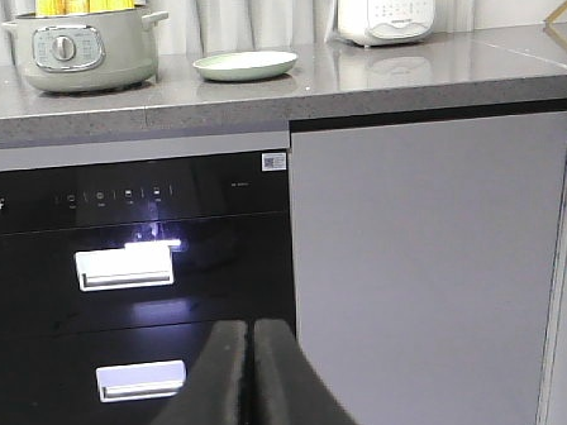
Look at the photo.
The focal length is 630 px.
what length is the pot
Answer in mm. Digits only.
242
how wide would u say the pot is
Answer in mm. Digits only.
123
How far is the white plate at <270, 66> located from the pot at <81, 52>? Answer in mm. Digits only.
319
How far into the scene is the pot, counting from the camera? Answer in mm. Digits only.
1057
